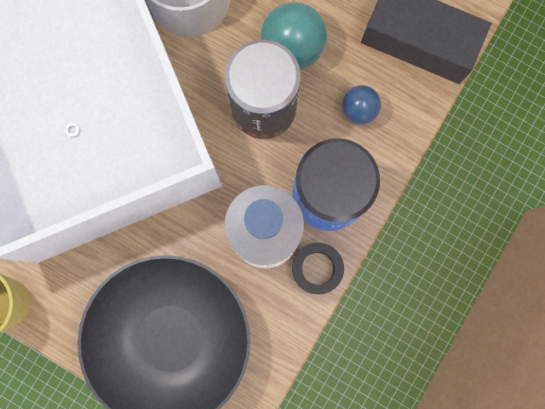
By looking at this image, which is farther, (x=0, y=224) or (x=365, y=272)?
(x=365, y=272)

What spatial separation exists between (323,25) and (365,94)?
78 mm

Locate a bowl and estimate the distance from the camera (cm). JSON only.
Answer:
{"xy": [163, 336], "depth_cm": 74.9}

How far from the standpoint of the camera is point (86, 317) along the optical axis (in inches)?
27.96

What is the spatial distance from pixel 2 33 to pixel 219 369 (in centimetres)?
40.8

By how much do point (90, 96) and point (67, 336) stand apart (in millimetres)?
243

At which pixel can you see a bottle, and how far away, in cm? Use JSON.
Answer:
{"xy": [264, 226], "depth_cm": 57.9}

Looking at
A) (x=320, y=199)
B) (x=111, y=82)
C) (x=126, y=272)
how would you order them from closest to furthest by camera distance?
(x=320, y=199)
(x=126, y=272)
(x=111, y=82)

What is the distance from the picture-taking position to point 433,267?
170.3cm

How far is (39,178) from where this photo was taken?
2.517 feet

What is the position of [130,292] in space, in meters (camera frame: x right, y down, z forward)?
(-0.139, 0.086, 0.743)

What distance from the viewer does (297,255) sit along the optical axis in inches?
29.27

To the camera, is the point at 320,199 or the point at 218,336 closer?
the point at 320,199

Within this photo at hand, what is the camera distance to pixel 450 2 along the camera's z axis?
0.792 m

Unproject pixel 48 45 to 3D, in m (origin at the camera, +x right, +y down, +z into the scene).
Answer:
(-0.230, -0.164, 0.783)

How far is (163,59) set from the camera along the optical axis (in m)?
0.661

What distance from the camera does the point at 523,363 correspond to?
1.214 metres

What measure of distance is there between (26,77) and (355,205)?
1.215 ft

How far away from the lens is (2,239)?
0.658 metres
